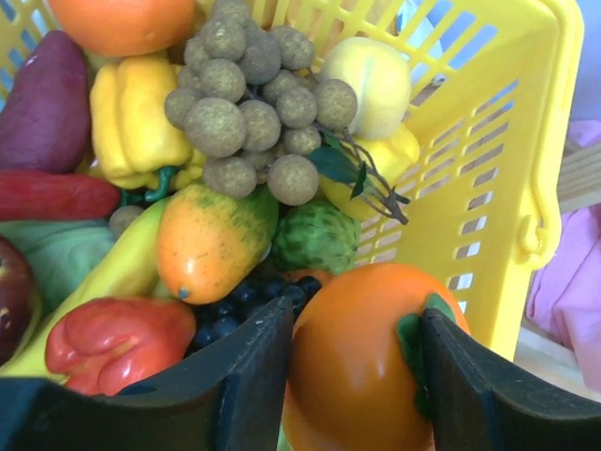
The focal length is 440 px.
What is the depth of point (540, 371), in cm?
48.3
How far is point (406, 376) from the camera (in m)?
0.13
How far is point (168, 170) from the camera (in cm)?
27.9
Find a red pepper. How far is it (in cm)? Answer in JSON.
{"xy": [111, 343], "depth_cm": 20.6}
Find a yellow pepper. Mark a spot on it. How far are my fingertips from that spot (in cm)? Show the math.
Where the fingertips would meet: pixel (357, 313), depth ~ 14.9 cm
Yellow pepper: pixel (136, 143), depth ~ 25.5 cm
Forward = object depth - fingertip depth = 25.5 - 14.9 = 10.6 cm
Right of the fingertips ~ -13.2 cm
Down from the fingertips ~ -8.7 cm
Total distance = sqrt(forward**2 + right**2 + down**2) = sqrt(10.6**2 + (-13.2)**2 + (-8.7)**2) = 19.0 cm
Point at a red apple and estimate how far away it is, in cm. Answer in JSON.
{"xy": [17, 294], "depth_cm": 21.8}
